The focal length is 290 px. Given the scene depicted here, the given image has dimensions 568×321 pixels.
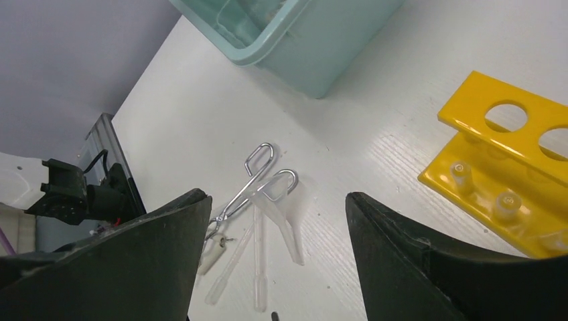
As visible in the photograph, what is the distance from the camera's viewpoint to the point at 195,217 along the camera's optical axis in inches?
4.95

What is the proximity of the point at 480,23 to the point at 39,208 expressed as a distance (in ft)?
2.041

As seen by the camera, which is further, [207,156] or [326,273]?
[207,156]

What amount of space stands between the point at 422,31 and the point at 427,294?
32.8 centimetres

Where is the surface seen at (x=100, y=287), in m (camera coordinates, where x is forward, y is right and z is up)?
(0.060, -0.038, -0.027)

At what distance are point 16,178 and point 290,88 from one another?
404 mm

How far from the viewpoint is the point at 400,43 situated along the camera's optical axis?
1.081ft

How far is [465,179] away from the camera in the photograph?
0.194 m

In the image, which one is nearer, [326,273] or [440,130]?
[440,130]

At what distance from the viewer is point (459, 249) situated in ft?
0.240

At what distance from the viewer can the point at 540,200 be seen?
0.217 metres

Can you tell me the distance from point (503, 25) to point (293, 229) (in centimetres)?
29.9

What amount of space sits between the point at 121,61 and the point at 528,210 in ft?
2.532

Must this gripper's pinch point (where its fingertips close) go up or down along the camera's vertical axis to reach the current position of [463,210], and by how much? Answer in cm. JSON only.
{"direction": "down", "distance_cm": 2.7}

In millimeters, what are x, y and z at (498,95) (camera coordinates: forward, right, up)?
(184, 139, 41)

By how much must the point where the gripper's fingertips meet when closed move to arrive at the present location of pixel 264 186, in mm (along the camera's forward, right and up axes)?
(235, -20, -19)

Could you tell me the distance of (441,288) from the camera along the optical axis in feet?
0.205

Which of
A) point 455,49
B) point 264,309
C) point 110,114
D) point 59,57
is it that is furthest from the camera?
point 110,114

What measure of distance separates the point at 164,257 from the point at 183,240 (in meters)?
0.018

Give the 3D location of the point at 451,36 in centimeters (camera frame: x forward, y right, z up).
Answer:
(30.0, 17.8, 12.9)

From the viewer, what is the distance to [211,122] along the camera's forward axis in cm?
48.1

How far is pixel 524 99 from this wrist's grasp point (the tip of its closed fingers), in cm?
16.4

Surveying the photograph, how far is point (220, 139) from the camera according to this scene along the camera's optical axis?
1.503ft

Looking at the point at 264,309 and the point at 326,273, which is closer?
the point at 326,273

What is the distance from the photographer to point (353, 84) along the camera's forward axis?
13.79 inches

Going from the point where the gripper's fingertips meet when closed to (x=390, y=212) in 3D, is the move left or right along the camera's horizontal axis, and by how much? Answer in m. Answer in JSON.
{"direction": "right", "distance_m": 0.043}

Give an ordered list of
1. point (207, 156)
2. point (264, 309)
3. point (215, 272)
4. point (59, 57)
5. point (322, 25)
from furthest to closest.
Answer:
1. point (59, 57)
2. point (207, 156)
3. point (215, 272)
4. point (264, 309)
5. point (322, 25)
